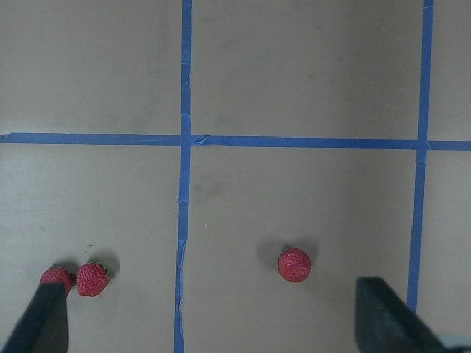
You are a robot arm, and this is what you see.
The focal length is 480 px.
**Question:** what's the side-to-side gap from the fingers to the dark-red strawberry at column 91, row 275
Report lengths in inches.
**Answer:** left: 3.6

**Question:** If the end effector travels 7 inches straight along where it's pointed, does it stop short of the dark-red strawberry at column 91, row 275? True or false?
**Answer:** True.

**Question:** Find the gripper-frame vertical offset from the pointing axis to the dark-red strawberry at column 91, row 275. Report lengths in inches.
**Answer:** down: 4.7

